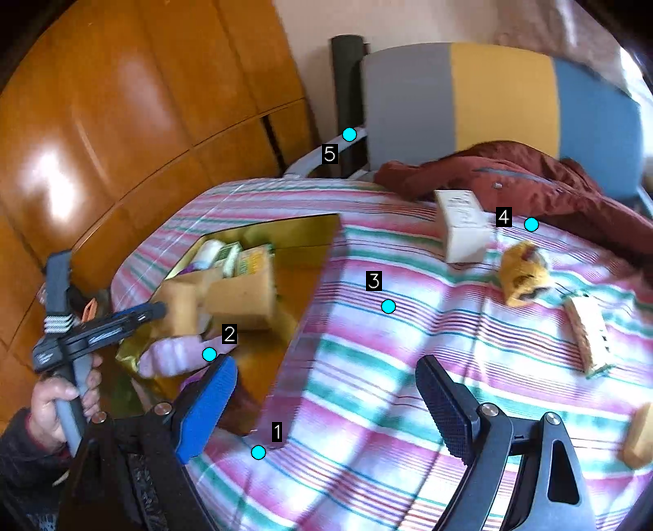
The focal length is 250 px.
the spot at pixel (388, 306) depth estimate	257 millimetres
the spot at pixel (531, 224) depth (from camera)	278 millimetres
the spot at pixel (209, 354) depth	246 millimetres
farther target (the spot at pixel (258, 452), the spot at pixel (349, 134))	The spot at pixel (349, 134)
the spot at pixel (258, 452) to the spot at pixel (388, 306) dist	193 millimetres
